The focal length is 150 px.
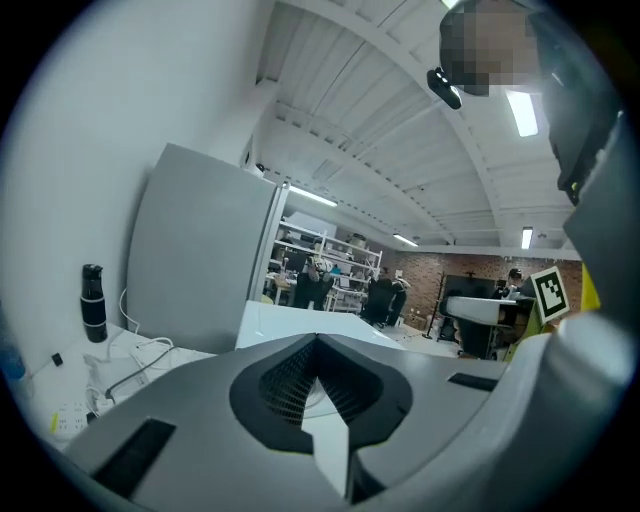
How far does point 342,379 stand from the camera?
0.071 m

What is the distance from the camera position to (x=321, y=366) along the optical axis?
0.094 meters

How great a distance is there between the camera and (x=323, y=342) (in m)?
0.093

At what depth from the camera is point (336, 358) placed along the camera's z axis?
7.9cm

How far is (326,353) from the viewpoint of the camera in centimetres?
8.9

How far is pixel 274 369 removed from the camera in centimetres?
5.9

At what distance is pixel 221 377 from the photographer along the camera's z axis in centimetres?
4.5

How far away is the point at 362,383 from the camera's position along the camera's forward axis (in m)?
0.058

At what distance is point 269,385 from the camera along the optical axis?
0.054 meters
